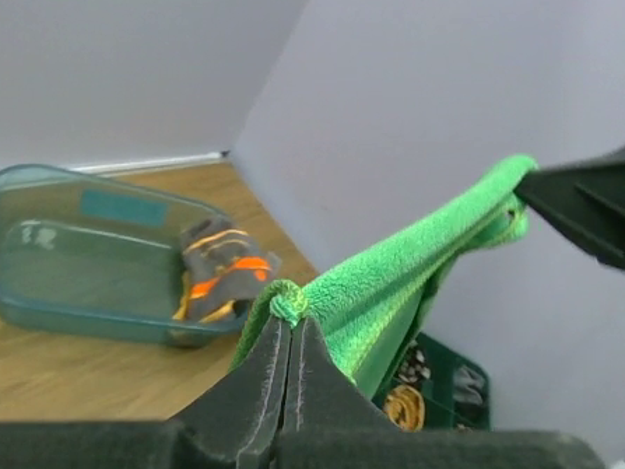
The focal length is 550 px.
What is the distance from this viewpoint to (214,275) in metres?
0.801

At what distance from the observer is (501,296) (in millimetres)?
881

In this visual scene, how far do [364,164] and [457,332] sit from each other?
0.338 meters

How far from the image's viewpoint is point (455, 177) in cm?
88.7

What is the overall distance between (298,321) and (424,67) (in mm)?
819

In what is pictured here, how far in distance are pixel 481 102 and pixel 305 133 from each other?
0.346 m

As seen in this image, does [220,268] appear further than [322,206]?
No

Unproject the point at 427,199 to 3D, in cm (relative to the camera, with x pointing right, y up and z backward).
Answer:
(19.4, 5.8, -92.5)

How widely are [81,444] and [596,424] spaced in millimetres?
959

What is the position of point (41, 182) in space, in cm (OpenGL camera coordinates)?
(-37.5, 7.1, -76.1)

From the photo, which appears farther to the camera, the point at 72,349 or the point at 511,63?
the point at 511,63

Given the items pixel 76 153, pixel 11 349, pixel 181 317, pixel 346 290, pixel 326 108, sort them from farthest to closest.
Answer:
pixel 326 108, pixel 76 153, pixel 181 317, pixel 11 349, pixel 346 290

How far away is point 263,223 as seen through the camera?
1059mm

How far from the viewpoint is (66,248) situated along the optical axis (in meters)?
0.793

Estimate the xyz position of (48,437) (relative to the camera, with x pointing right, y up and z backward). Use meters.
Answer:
(-0.016, -0.012, -0.033)

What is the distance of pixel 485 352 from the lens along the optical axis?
91.7 cm

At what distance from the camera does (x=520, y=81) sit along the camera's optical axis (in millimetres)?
796

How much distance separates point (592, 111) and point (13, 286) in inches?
31.73

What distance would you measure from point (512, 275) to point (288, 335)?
31.63 inches

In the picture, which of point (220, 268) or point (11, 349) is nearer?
point (11, 349)

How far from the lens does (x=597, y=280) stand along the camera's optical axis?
783 millimetres

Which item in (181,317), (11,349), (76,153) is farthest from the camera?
(76,153)

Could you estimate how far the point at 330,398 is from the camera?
0.088 m
